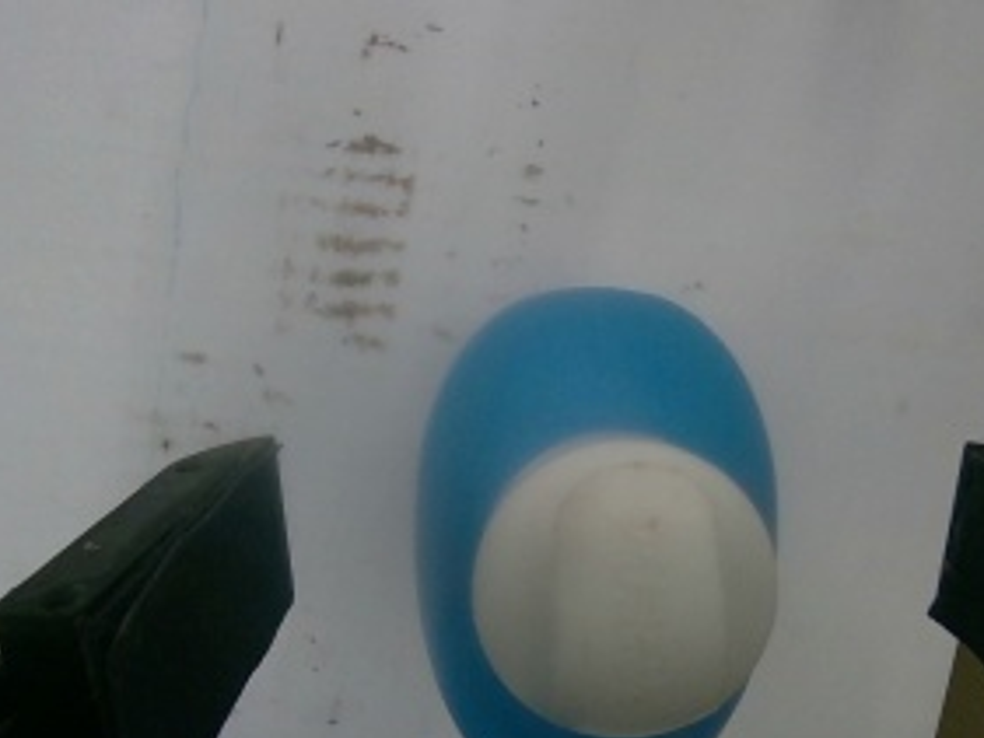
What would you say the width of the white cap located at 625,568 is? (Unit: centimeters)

3.1 centimeters

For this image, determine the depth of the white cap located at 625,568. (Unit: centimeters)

7.0 centimeters

